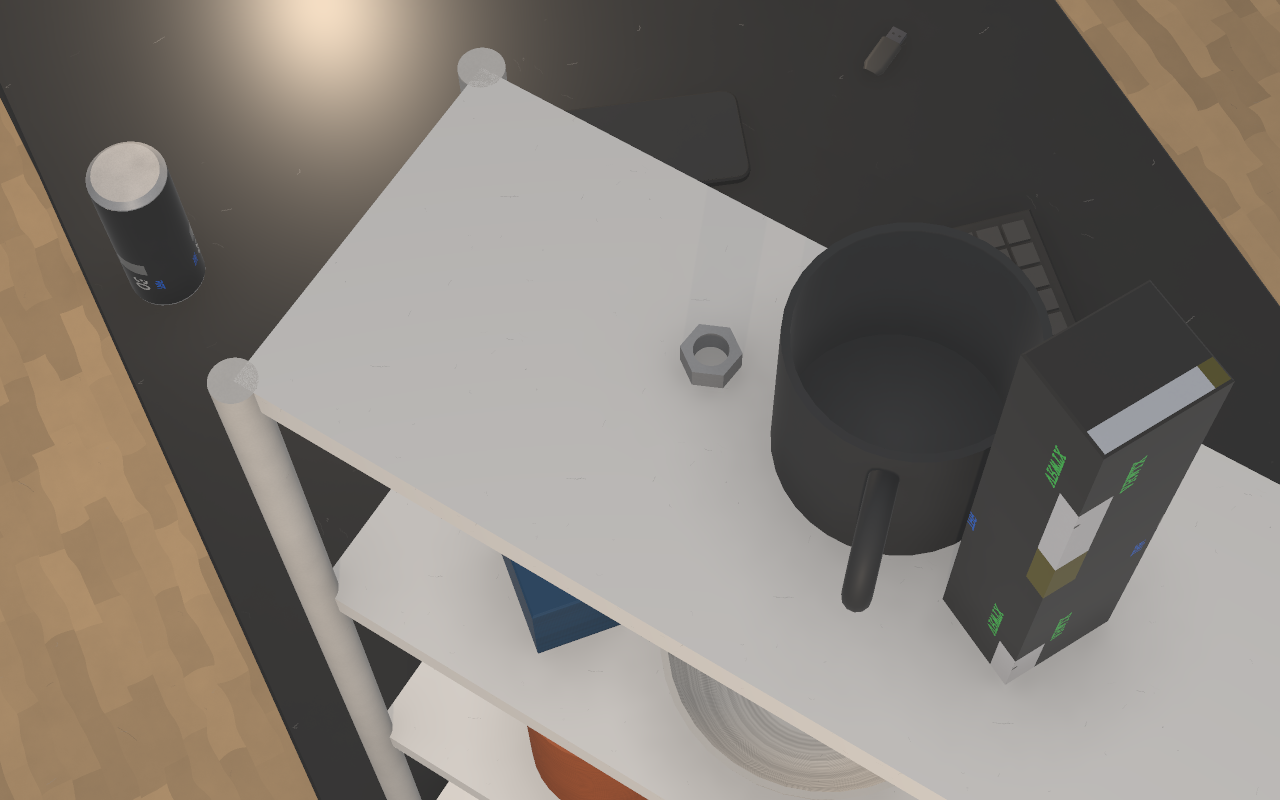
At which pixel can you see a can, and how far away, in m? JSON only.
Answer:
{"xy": [146, 222], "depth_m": 1.384}

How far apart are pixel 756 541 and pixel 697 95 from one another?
0.86m

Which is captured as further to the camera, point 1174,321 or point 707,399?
point 707,399

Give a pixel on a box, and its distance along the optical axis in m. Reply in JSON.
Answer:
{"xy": [1081, 476], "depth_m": 0.558}

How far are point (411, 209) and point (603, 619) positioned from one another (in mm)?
220

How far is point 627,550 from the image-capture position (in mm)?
724

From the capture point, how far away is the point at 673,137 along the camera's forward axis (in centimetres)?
153.0

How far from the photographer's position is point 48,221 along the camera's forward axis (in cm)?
226.3

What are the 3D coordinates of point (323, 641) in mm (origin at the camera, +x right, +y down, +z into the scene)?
(-145, 111, 973)

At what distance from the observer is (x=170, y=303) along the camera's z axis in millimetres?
1477

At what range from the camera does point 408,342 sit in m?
0.76

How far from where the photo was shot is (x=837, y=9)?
5.212ft

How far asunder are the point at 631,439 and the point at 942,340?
11.5 cm

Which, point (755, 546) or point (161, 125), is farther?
point (161, 125)

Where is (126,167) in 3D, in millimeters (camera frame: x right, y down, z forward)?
(-333, -151, 1376)

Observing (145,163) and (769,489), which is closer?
(769,489)

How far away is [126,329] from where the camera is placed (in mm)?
1475

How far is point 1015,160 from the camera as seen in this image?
1.53 m

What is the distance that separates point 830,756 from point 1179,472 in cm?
33.1
